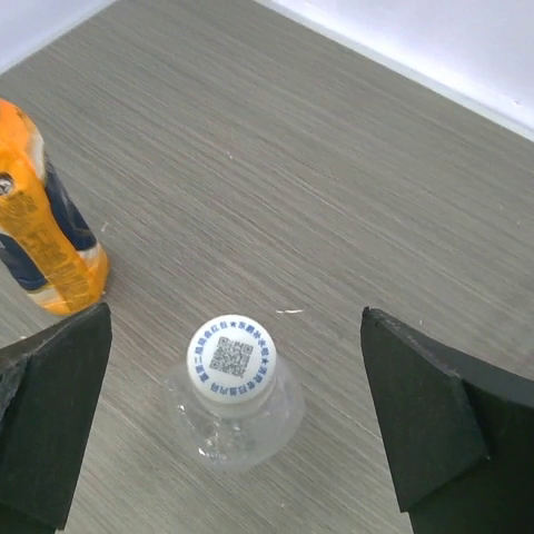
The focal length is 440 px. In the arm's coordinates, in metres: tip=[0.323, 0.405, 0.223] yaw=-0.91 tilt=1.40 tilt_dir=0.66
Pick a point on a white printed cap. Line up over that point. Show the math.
White printed cap: pixel (233, 352)
Going straight down, the gripper lands at: (233, 319)
Error right in the picture ~ 0.000 m
Error up in the picture ~ -0.014 m
Picture right, in the arm's axes = (cos(yaw), sin(yaw)) = (cos(-0.91), sin(-0.91)) = (0.614, -0.790)
Picture up, in the arm's axes = (-sin(yaw), cos(yaw)) = (0.790, 0.614)
Move = error right * picture right + error up * picture up = 0.000 * (0.614, -0.790) + (-0.014) * (0.790, 0.614) = (-0.011, -0.009) m
Goal = tip + move = (0.323, 0.405) + (-0.011, -0.009) = (0.312, 0.396) m
Distance to move = sqrt((-0.011)**2 + (-0.009)**2) = 0.014 m
Lined up before the move (within 0.02 m)? 0.014 < 0.02, so yes
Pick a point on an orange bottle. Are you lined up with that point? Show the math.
Orange bottle: pixel (29, 227)
Going straight down, the gripper lands at: (233, 319)
Error right in the picture ~ -0.121 m
Error up in the picture ~ 0.086 m
Picture right, in the arm's axes = (cos(yaw), sin(yaw)) = (cos(-0.91), sin(-0.91)) = (0.614, -0.790)
Picture up, in the arm's axes = (-sin(yaw), cos(yaw)) = (0.790, 0.614)
Move = error right * picture right + error up * picture up = -0.121 * (0.614, -0.790) + 0.086 * (0.790, 0.614) = (-0.006, 0.148) m
Goal = tip + move = (0.323, 0.405) + (-0.006, 0.148) = (0.317, 0.553) m
Distance to move = sqrt((-0.006)**2 + 0.148**2) = 0.148 m
Lined up (within 0.02 m)? 0.148 >= 0.02, so no
